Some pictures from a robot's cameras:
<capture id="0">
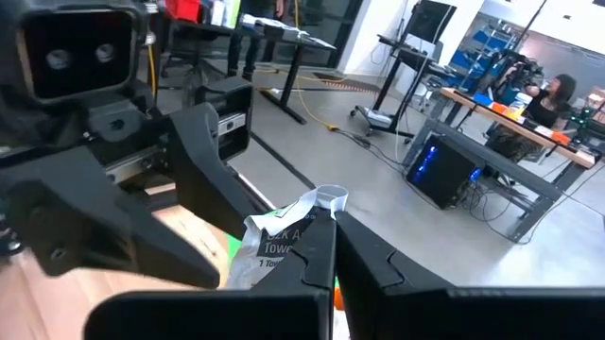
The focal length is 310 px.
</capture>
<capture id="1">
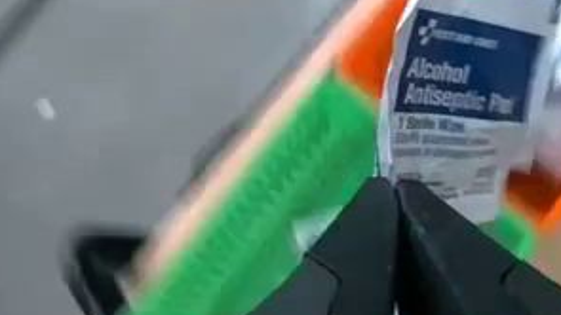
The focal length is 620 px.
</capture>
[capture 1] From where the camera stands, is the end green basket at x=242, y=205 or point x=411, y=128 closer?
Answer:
point x=411, y=128
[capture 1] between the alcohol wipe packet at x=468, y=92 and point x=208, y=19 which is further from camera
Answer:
point x=208, y=19
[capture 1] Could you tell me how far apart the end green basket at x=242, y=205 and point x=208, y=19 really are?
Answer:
approx. 125.5 centimetres
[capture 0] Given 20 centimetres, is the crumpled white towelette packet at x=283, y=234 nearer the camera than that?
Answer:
yes
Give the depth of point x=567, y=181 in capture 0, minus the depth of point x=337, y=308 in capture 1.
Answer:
226.3 centimetres
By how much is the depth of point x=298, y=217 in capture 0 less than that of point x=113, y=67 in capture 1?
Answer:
146.6 centimetres
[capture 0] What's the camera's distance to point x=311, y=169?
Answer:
approx. 248.7 centimetres
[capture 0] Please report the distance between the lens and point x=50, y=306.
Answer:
approx. 32.1 centimetres
